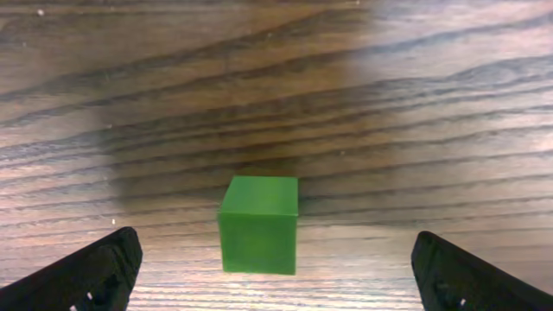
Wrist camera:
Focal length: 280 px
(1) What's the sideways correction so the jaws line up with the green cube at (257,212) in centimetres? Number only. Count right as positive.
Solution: -0.6
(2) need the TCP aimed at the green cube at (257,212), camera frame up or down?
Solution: up
